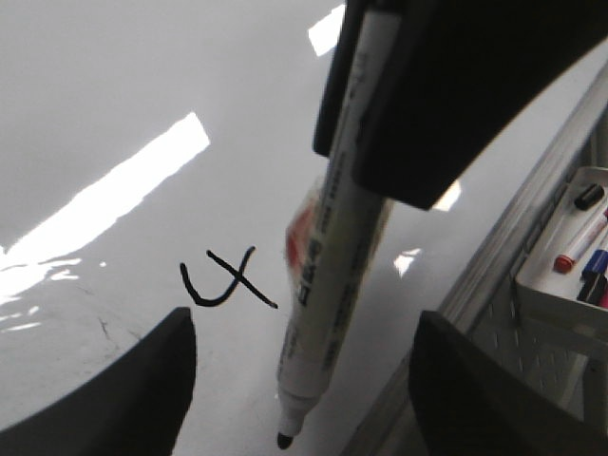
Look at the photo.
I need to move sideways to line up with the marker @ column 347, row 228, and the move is 1.1 cm right.
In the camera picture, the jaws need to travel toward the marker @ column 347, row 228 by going up.
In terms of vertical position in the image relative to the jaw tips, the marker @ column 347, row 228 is further up.
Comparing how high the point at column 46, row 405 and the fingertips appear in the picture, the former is lower.
